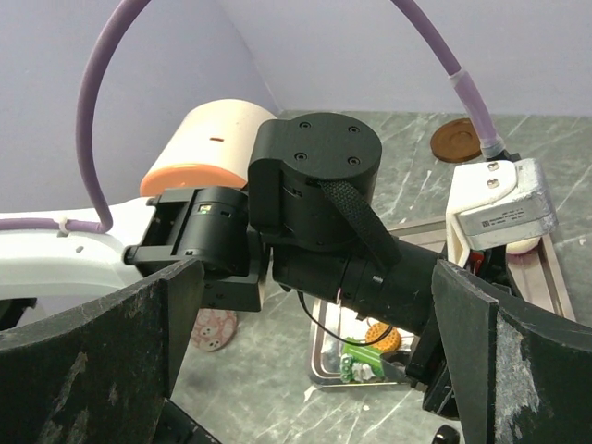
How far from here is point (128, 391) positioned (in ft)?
0.330

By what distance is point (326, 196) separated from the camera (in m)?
0.206

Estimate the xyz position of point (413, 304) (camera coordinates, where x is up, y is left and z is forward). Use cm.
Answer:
(-5.1, -7.3, 24.3)

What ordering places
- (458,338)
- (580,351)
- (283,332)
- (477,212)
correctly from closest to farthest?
(580,351) → (458,338) → (477,212) → (283,332)

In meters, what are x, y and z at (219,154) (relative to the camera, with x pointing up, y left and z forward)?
(0.100, 0.110, 0.602)

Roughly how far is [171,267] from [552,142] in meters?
0.690

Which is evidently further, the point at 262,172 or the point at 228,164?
the point at 228,164

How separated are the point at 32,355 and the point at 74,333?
0.039ft

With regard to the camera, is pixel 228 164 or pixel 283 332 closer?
pixel 228 164

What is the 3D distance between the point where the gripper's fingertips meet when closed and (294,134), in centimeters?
9.5

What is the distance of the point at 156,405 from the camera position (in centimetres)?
11.6

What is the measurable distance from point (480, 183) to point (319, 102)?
855 millimetres

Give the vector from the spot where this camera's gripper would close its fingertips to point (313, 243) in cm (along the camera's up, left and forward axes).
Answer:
(0.5, -0.3, 8.7)

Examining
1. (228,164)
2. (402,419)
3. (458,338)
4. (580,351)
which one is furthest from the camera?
(228,164)

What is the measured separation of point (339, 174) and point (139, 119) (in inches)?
30.14

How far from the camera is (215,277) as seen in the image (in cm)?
25.3

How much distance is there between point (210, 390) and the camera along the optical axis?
634mm

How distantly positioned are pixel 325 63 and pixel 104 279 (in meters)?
0.755

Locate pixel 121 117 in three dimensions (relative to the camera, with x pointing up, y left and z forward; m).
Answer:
(0.208, 0.345, 0.830)

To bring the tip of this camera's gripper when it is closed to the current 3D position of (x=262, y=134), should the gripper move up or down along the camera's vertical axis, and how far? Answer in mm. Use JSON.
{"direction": "up", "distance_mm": 66}

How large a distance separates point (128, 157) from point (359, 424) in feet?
2.209

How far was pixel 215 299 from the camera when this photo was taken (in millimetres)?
264

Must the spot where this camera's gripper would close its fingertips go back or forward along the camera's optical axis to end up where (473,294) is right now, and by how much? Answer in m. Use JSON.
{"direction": "back", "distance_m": 0.047}

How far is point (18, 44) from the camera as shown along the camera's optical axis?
2.283 feet

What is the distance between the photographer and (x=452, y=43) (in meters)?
0.682

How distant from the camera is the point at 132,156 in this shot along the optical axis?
2.818 feet
